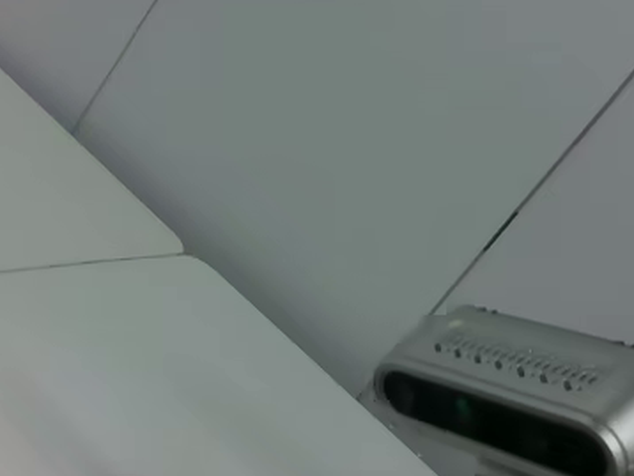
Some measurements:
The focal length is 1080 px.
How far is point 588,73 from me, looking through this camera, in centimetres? 91.9 centimetres
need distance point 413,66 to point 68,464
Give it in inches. 20.3 inches
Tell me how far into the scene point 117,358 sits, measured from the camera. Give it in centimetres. 72.9 centimetres
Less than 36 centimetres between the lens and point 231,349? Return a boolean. false
